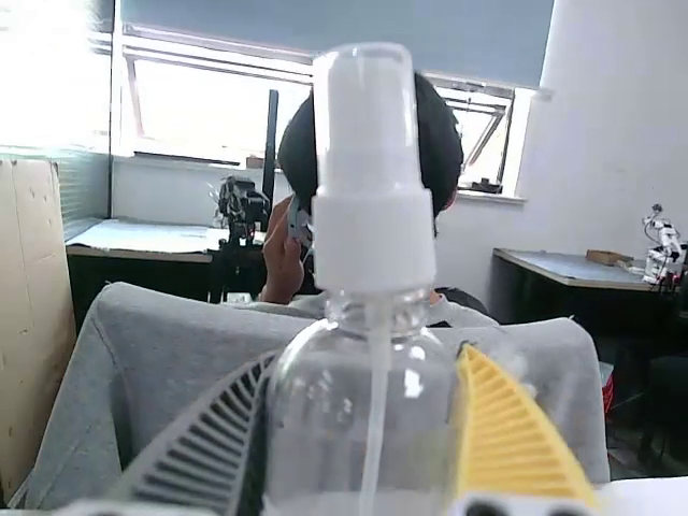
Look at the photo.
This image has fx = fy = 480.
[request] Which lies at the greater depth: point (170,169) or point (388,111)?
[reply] point (170,169)
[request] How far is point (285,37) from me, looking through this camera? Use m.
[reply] 2.5 m
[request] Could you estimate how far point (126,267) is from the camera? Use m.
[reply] 1.7 m
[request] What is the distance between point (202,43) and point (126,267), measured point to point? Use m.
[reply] 1.4 m
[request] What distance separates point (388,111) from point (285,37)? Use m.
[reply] 2.6 m
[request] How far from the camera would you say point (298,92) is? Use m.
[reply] 2.6 m
